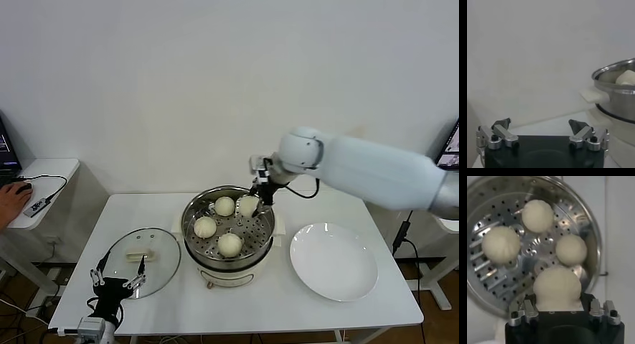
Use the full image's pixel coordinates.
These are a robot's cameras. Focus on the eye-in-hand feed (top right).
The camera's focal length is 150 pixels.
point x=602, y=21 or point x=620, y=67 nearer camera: point x=620, y=67
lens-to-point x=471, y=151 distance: 70.5cm
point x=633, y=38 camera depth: 64.5cm
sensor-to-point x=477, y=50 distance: 61.7cm
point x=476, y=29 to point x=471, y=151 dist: 58.2cm
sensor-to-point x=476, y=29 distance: 60.2cm
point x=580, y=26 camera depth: 62.7cm
